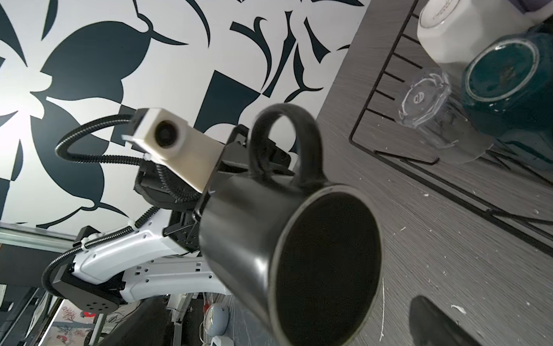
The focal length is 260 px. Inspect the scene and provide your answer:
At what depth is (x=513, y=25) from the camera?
22.6 cm

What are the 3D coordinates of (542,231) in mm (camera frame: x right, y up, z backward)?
(253, -51, -231)

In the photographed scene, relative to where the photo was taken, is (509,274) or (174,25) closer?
(509,274)

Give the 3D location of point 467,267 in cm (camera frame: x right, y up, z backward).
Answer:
(22.0, -10.0, -28.7)

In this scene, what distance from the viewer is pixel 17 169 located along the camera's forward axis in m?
0.62

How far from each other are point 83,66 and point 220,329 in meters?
0.73

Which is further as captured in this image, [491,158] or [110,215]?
[110,215]

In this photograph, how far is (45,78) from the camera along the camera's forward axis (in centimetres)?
56.5

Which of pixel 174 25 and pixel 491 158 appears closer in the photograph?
pixel 491 158

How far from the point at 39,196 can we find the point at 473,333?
87.5cm

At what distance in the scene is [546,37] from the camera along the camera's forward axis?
0.525 feet

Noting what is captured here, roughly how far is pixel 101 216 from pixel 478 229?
81.0 centimetres

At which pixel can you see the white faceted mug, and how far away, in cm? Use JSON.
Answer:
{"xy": [466, 23], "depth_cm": 22.5}

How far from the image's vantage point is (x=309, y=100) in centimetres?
72.0

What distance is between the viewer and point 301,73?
685 millimetres

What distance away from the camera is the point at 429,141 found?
282 millimetres

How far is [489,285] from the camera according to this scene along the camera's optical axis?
26.5cm

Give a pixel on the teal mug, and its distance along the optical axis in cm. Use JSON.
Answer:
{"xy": [527, 96], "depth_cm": 16.2}

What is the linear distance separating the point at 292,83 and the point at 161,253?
0.49 m

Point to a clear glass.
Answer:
[435, 116]
